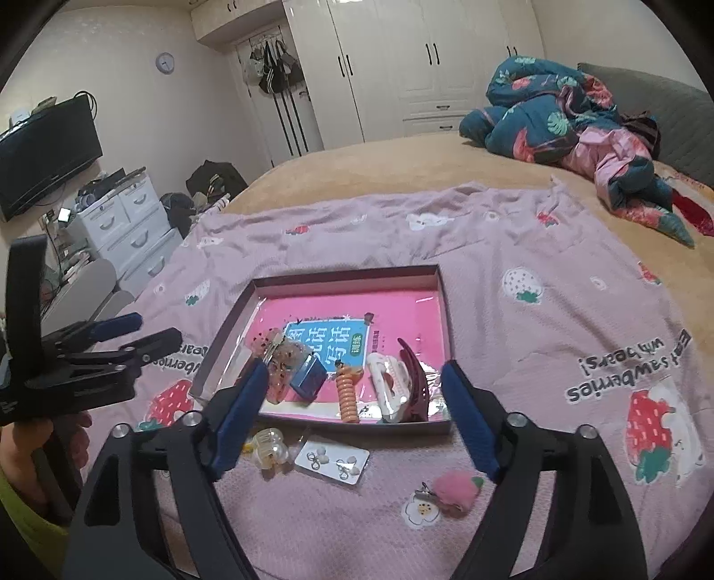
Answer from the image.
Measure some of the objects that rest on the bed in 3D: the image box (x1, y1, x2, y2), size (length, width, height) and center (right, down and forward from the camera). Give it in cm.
- pink strawberry hair clip: [415, 470, 484, 514]; [4.9, 3.4, 2.7]; [7.7, 16.3, 17.1] cm

